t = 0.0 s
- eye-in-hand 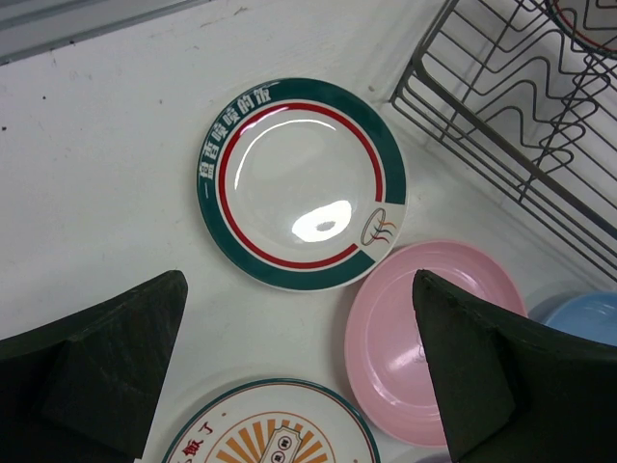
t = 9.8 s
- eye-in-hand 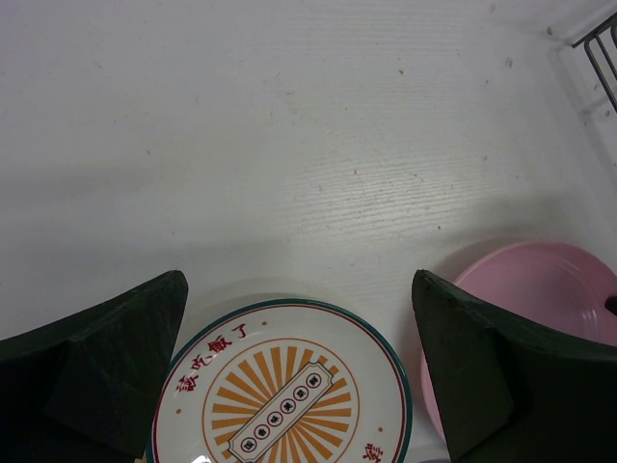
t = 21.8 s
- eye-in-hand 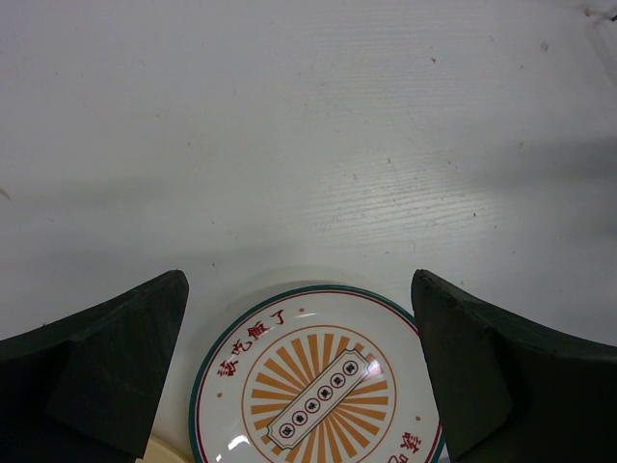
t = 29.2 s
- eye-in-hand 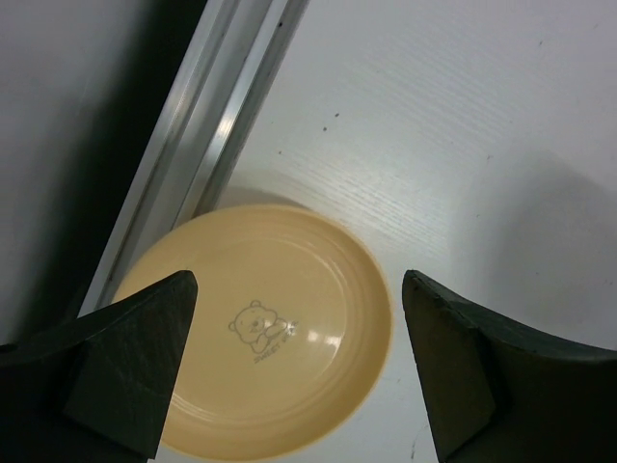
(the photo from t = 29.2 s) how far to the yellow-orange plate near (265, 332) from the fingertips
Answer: Looks like 14.7 centimetres.
